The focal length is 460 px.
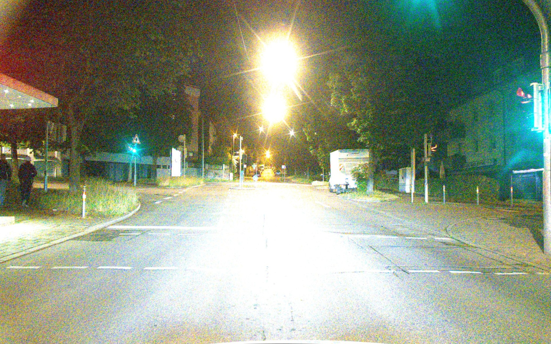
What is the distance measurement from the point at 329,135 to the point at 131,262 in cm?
3620

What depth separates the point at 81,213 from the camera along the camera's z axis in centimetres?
1499

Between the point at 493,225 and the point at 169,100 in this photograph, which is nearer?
the point at 493,225

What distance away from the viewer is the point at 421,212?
17814 millimetres

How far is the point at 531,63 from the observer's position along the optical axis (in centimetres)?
3520

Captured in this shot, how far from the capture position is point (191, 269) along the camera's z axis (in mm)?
7349

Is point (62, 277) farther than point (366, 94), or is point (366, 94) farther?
point (366, 94)

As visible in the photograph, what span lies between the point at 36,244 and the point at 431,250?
26.3 feet

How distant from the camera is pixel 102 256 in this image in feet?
27.3

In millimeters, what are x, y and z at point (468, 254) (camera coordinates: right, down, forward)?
(3648, 1586, 8988)

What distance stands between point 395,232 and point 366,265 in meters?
5.00

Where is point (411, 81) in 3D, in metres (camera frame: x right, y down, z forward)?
(7.19, -4.57, 25.39)

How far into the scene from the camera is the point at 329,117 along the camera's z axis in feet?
139

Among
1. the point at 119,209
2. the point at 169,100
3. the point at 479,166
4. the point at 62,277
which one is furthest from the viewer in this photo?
the point at 169,100

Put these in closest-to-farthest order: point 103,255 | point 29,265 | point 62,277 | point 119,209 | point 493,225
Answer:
point 62,277
point 29,265
point 103,255
point 493,225
point 119,209

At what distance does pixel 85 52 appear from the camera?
1428cm

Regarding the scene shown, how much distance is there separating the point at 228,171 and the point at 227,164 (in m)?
1.38

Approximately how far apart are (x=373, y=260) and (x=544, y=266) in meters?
2.85

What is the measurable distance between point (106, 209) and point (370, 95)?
659 inches

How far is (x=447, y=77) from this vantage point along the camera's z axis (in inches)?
1099

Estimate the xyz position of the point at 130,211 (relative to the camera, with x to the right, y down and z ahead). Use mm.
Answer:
(-5070, 1355, 15679)

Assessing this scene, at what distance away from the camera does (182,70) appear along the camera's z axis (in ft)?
72.8

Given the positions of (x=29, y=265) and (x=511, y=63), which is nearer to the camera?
(x=29, y=265)
